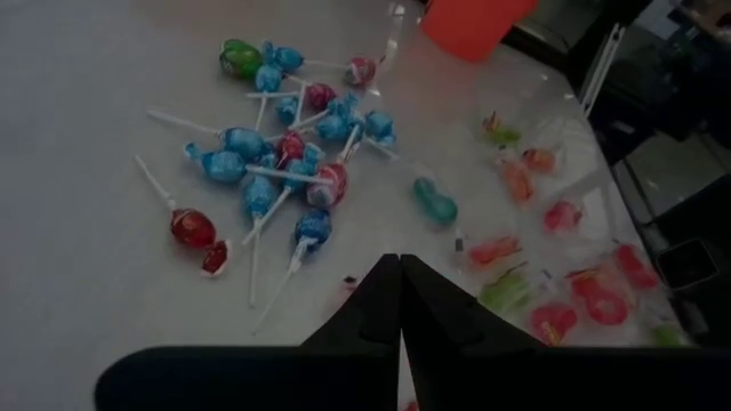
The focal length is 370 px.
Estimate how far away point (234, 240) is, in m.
0.210
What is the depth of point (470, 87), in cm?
46.1
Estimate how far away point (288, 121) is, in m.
0.282
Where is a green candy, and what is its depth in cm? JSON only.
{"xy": [240, 57], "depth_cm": 28.7}
